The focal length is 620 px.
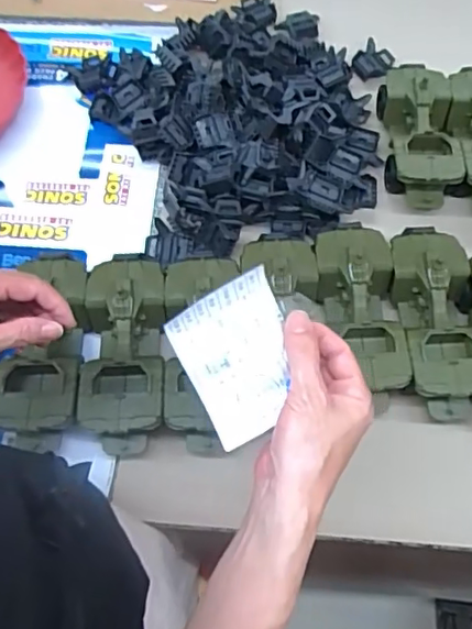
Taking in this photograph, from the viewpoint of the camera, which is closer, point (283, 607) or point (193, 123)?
point (283, 607)

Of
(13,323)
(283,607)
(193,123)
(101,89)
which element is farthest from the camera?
(101,89)

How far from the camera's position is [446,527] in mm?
612

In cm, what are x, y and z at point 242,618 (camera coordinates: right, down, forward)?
(0.4, 15.8, 35.8)

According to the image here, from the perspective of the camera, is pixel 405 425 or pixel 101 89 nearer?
pixel 405 425

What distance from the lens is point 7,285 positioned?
42.7 centimetres

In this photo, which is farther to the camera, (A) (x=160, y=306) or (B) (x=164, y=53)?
(B) (x=164, y=53)

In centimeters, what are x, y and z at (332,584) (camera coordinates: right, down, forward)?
(18.5, 49.9, 126.0)

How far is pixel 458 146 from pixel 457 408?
0.964ft

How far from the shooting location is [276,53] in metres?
0.738

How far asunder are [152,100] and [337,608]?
3.235ft

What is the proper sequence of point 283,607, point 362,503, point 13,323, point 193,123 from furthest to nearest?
1. point 193,123
2. point 362,503
3. point 13,323
4. point 283,607

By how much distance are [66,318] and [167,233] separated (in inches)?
10.26

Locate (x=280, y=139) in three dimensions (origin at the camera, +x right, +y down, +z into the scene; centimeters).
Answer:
(5.2, -20.8, 69.7)

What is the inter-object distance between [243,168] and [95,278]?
20.4 centimetres

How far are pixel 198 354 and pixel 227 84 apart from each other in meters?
0.469

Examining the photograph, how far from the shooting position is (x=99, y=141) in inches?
30.92

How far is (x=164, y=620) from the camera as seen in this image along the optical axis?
0.515m

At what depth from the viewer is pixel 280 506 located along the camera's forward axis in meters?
0.373

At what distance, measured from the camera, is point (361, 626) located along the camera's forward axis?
1.219 metres

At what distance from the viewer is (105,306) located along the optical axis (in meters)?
0.631

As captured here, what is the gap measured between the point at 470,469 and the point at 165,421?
0.304m

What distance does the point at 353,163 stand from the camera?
73.2 centimetres
